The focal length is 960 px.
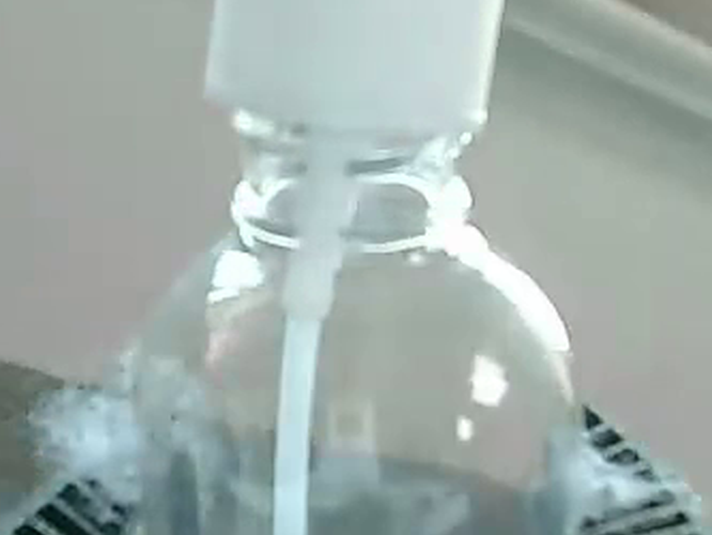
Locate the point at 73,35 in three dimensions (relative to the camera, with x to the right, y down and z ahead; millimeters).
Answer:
(-124, -102, 415)

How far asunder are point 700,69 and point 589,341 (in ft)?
0.539

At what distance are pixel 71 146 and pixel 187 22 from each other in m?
0.077

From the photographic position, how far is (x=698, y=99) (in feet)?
1.672

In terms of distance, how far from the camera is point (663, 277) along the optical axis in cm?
57.8

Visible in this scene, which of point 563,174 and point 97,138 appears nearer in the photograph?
point 97,138

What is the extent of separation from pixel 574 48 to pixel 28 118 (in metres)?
0.255

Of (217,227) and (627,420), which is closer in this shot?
(217,227)

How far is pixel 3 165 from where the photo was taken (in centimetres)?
42.8

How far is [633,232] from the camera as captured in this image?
0.558 metres

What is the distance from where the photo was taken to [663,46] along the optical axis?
0.484 metres

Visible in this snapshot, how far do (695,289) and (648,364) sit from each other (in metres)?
0.051

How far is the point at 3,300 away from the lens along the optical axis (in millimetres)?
452

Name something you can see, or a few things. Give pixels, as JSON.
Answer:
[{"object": "clear bottle", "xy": [347, 499]}]

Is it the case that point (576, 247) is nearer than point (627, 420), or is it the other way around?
point (576, 247)

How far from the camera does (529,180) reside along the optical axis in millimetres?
523

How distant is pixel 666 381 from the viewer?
0.610 meters

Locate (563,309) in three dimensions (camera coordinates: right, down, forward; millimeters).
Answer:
(116, 24, 564)
